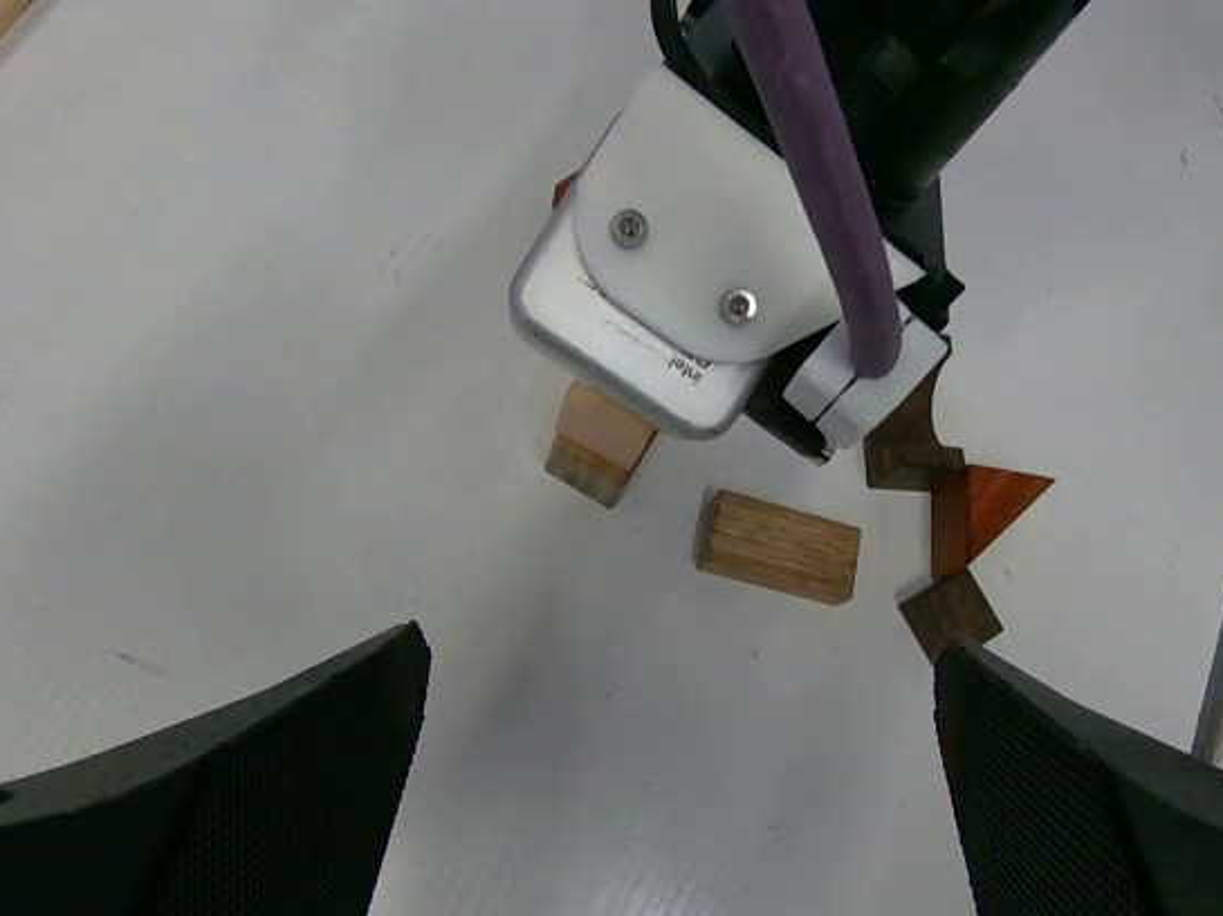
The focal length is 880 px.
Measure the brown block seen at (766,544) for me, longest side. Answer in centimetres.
About 6.1 cm
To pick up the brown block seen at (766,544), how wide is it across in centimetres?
About 3.1 cm
